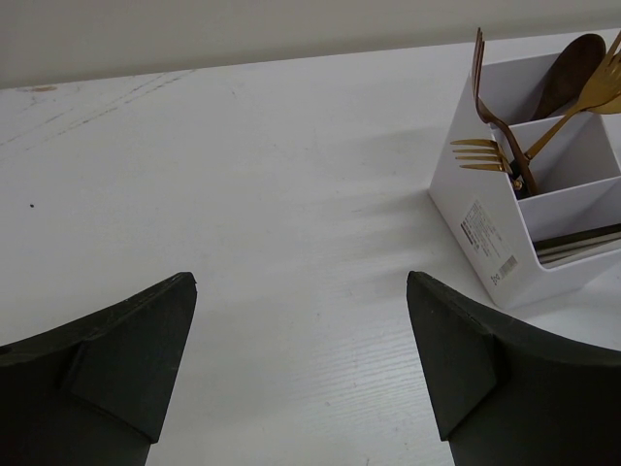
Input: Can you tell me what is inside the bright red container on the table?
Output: The container is white, not red, and it holds brown utensils, including forks.
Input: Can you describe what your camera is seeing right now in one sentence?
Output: A white tabletop with a white divided holder of wooden-looking utensils at the upper right, and two dark gripper fingers reaching in from the bottom corners.
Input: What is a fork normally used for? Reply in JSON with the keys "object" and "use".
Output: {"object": "fork", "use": "picking up and eating food"}
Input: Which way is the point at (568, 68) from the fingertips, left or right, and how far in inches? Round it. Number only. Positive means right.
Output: +8
